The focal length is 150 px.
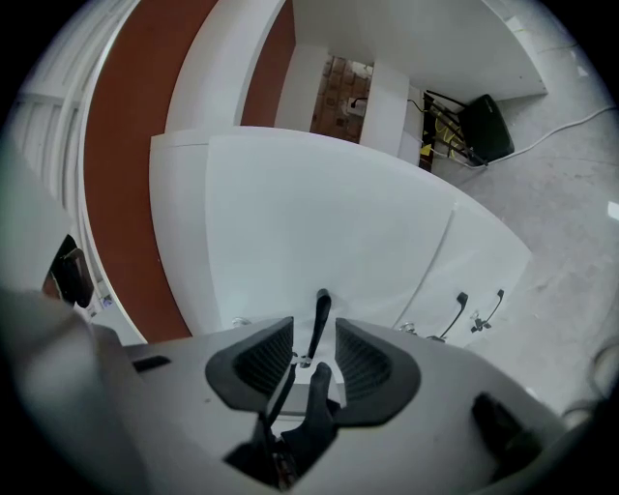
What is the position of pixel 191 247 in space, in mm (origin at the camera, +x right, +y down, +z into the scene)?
(-111, 1, 110)

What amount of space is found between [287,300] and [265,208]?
0.073 meters

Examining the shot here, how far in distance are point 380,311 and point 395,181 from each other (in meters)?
0.114

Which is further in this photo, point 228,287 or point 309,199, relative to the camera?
point 228,287

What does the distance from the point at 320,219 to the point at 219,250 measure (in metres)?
0.076

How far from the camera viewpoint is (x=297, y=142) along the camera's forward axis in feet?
0.242

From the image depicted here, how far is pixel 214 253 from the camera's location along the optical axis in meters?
0.097

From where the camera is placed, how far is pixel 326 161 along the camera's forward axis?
3.10 inches

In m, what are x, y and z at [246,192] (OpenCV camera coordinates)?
(-0.041, -0.033, 0.083)

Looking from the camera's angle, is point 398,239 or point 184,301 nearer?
point 398,239

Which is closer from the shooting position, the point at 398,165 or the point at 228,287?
the point at 398,165

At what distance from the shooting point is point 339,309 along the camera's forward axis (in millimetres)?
119

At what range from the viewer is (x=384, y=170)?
0.082 metres

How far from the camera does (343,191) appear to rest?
8.6 cm

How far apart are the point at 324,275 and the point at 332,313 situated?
0.041 m

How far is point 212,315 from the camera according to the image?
0.481ft

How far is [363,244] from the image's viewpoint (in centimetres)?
9.9
